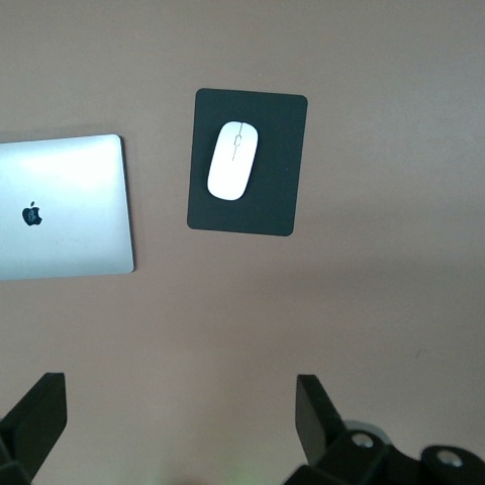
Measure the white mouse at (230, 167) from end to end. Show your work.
Physical span ≈ 11.2 cm
Edges: (223, 198), (242, 122)
Apparent span = √((242 − 223)² + (198 − 122)²) = 78 px
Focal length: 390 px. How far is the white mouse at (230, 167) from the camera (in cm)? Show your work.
Depth = focal length × physical span ÷ apparent span = 390 × 11.2 ÷ 78 = 56.0 cm
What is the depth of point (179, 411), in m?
0.669
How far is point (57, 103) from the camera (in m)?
0.583
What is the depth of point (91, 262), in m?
0.622
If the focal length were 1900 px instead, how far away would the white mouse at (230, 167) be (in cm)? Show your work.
Depth = focal length × physical span ÷ apparent span = 1900 × 11.2 ÷ 78 = 272.8 cm
